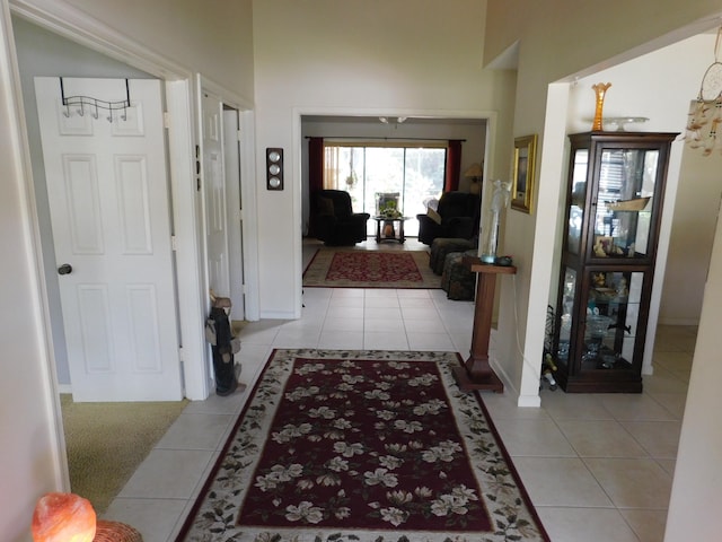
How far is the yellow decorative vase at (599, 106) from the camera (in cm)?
315.2
